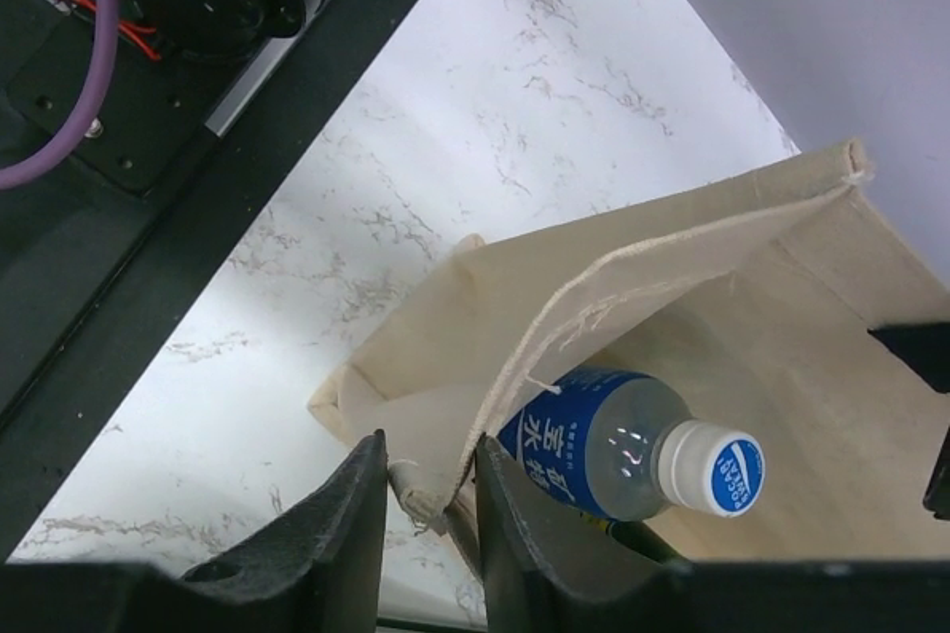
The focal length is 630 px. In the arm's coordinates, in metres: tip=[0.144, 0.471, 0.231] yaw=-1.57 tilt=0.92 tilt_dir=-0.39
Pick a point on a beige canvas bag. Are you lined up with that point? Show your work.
Beige canvas bag: pixel (738, 289)
Where the gripper would land if lowered vertically: (254, 390)
Offset right in the picture ≈ 0.163 m
Offset up in the picture ≈ 0.048 m
Picture right, in the arm's axes = (cos(yaw), sin(yaw)) = (cos(-1.57), sin(-1.57)) = (0.001, -1.000)
Picture up, in the arm's axes = (-sin(yaw), cos(yaw)) = (1.000, 0.001)
Move = offset right × picture right + offset up × picture up = 0.163 × (0.001, -1.000) + 0.048 × (1.000, 0.001) = (0.048, -0.163) m
Goal = tip + move = (0.144, 0.471) + (0.048, -0.163) = (0.192, 0.308) m
Length of the move = √(0.048² + (-0.163)²) = 0.170 m
Lined up (within 0.02 m)? 0.170 ≥ 0.02, so no
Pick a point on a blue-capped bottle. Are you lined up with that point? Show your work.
Blue-capped bottle: pixel (611, 440)
Where the gripper would land if lowered vertically: (254, 390)
Offset right in the picture ≈ 0.096 m
Offset up in the picture ≈ -0.010 m
Picture right, in the arm's axes = (cos(yaw), sin(yaw)) = (cos(-1.57), sin(-1.57)) = (0.001, -1.000)
Picture up, in the arm's axes = (-sin(yaw), cos(yaw)) = (1.000, 0.001)
Move = offset right × picture right + offset up × picture up = 0.096 × (0.001, -1.000) + (-0.010) × (1.000, 0.001) = (-0.010, -0.096) m
Goal = tip + move = (0.144, 0.471) + (-0.010, -0.096) = (0.134, 0.375) m
Length of the move = √((-0.010)² + (-0.096)²) = 0.097 m
Lined up (within 0.02 m)? 0.097 ≥ 0.02, so no
